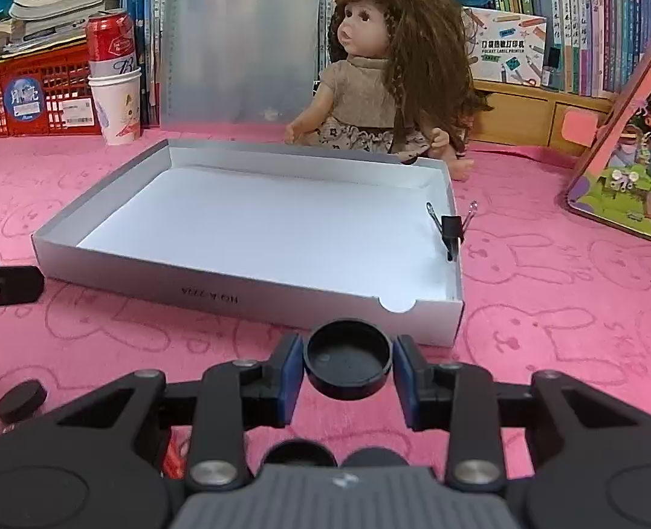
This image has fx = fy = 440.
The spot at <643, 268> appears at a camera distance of 33.0 cm.
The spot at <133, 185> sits 41.2 cm from the camera.
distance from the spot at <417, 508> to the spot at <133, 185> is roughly 42.7 cm
